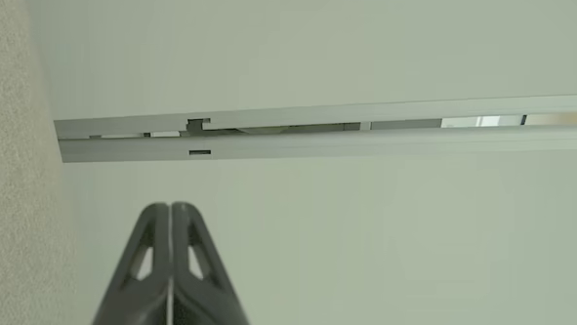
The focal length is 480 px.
depth of the spot at (x=288, y=104)
Answer in cm. Number only. Answer: 72.5
the spot at (x=185, y=178) further from lens than the spot at (x=564, y=270) Answer: no
The spot at (x=103, y=246) — depth (cm)? Number only. Answer: 80.4
Judging from the image, how far is the spot at (x=103, y=246) from the spot at (x=185, y=178) (cm)? Number only. Answer: 20.9
Which lies at the greater depth: the spot at (x=126, y=8) or the spot at (x=358, y=239)? Answer: spot at (x=358, y=239)
At what distance from the camera does the spot at (x=234, y=239) appear (cm)? Number only. Answer: 82.7
What's the as-the-crow-flies distance from the spot at (x=126, y=8) to the spot at (x=564, y=270) (cm)? Number only. Answer: 82.4
